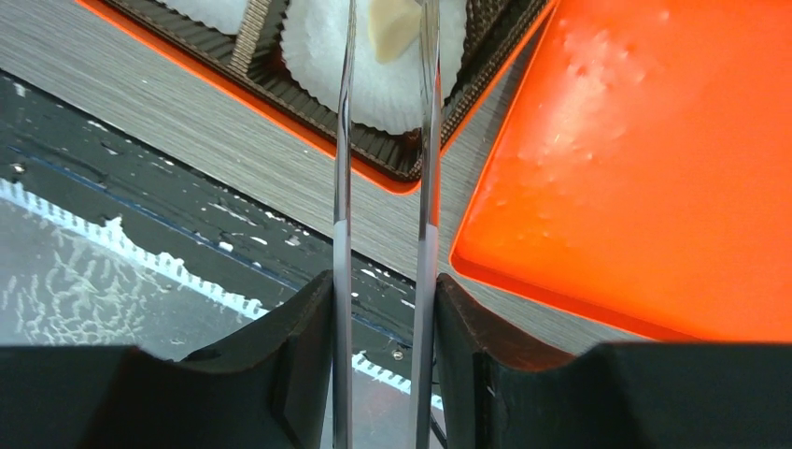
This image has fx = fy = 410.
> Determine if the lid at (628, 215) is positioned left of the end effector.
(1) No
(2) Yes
1
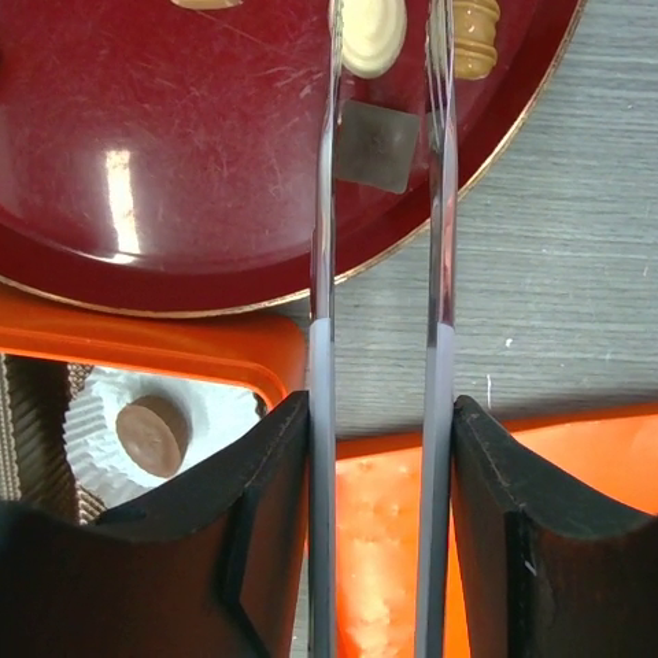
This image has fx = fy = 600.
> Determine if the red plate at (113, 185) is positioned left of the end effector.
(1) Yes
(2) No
1
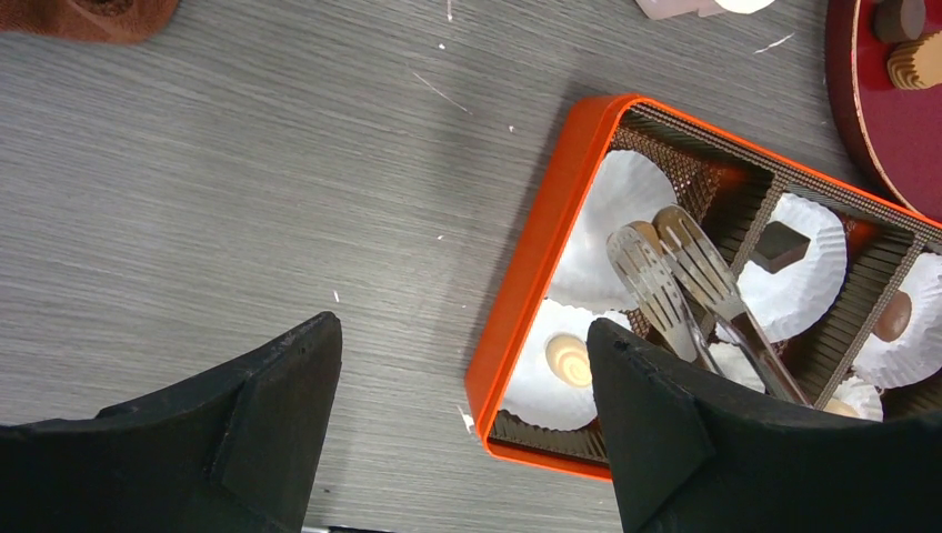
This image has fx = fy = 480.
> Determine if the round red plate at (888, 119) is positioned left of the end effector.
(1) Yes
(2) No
2
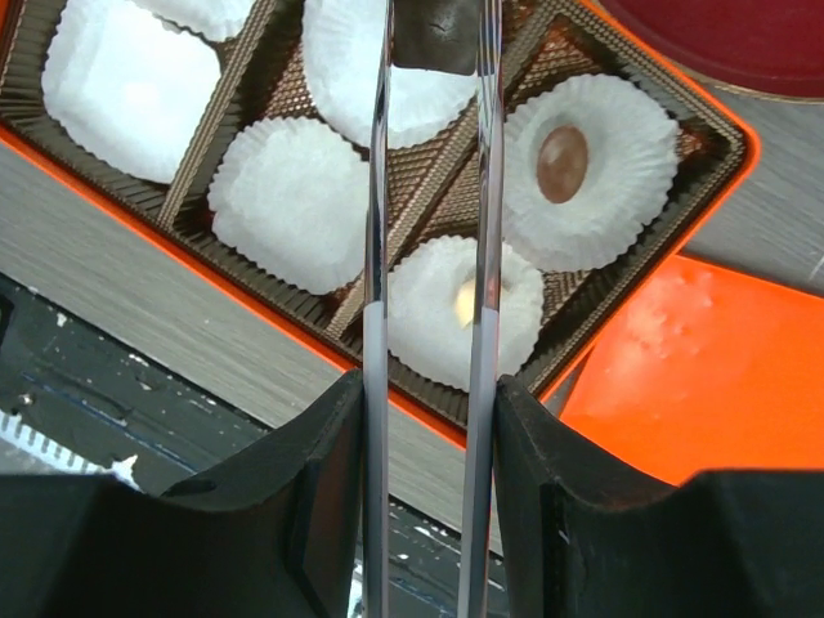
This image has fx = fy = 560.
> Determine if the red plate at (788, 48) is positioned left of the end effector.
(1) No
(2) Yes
1
